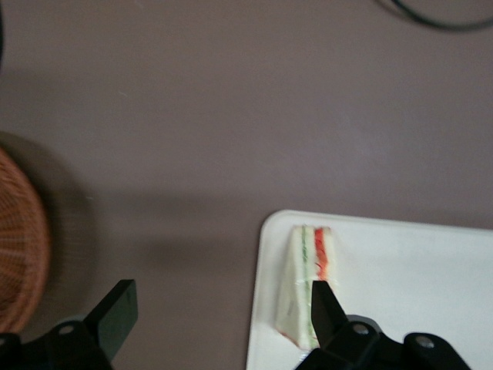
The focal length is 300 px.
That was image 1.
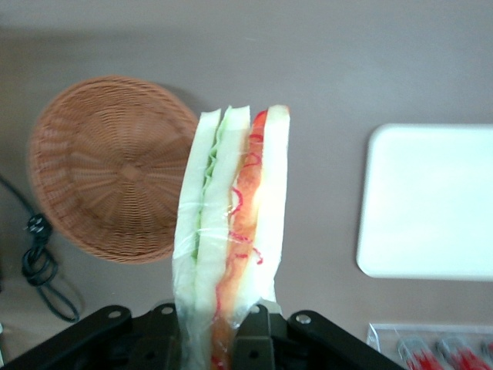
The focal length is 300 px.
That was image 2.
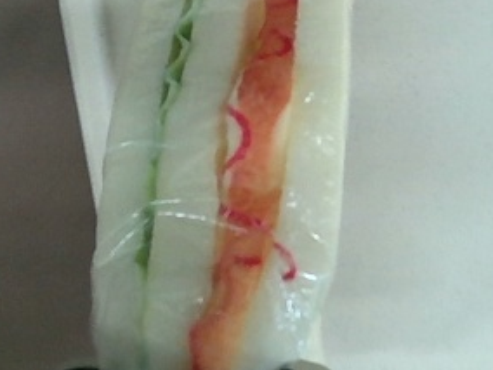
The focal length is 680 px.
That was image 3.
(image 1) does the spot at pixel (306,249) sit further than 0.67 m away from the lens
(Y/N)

N

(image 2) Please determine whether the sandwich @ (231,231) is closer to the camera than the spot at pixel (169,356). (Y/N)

N

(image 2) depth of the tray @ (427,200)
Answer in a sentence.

The camera sees the tray @ (427,200) at a depth of 0.503 m.

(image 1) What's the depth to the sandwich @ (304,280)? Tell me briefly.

The camera is separated from the sandwich @ (304,280) by 0.362 m.

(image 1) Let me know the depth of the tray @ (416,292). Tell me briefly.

The tray @ (416,292) sits 0.393 m from the camera.

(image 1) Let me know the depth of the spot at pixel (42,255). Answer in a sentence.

The spot at pixel (42,255) appears at a camera distance of 0.336 m.

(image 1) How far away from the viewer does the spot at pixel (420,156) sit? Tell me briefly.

The depth of the spot at pixel (420,156) is 0.388 m.

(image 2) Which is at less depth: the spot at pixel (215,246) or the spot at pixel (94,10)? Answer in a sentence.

Comparing the spot at pixel (215,246) and the spot at pixel (94,10), the smaller distance from the camera belongs to the spot at pixel (215,246).

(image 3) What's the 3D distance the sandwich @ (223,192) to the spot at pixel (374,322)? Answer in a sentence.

The spot at pixel (374,322) lies at a distance from the sandwich @ (223,192) of about 0.148 m.

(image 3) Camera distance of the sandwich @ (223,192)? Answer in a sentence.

The distance from the camera to the sandwich @ (223,192) is 0.122 m.

